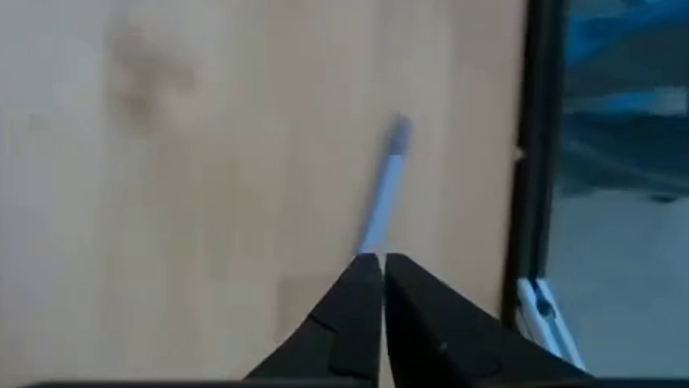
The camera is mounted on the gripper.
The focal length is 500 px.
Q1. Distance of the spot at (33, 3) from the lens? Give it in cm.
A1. about 23.8 centimeters

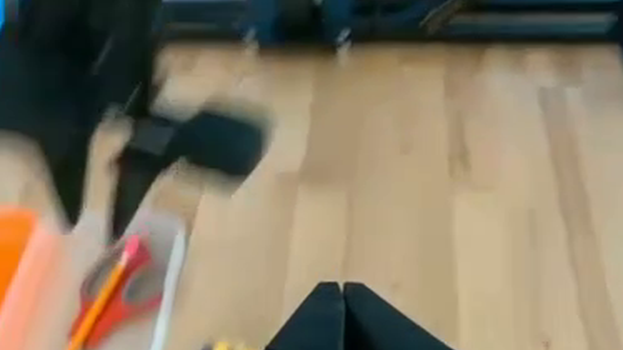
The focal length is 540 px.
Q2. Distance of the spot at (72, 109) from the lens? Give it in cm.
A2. about 23.3 centimeters

